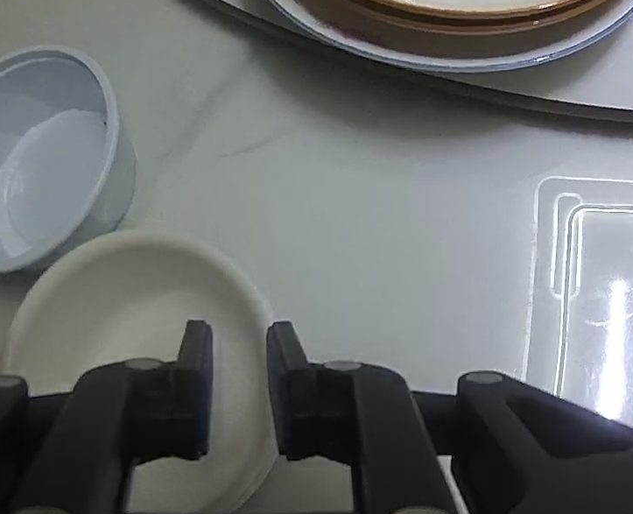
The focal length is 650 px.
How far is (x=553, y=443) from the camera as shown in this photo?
0.275 ft

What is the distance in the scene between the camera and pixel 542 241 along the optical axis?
0.849ft

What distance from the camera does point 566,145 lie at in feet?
0.873

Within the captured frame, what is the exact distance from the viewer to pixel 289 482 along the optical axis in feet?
0.819

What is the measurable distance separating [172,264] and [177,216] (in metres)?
0.129

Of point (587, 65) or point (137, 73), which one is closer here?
point (587, 65)

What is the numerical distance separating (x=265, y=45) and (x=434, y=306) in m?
0.156

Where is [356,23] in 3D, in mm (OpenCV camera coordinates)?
(17, -90, 240)

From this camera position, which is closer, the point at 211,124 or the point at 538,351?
the point at 538,351

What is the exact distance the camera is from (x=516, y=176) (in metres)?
0.268

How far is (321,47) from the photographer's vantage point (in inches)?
11.58

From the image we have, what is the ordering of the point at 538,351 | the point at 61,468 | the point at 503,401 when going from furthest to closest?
the point at 538,351 → the point at 503,401 → the point at 61,468

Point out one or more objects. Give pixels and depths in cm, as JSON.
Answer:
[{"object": "shallow bowl", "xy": [127, 314], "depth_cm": 18.7}, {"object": "plastic tray", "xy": [629, 305], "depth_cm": 24.4}, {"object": "deep bowl", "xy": [25, 158], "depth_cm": 33.1}]

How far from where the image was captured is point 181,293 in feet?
0.585

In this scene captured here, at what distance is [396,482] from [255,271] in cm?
21.9

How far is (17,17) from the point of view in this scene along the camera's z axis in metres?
0.368

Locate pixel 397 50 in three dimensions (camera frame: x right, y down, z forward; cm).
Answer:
(3.2, -7.7, 23.7)

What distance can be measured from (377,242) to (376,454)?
20.2cm
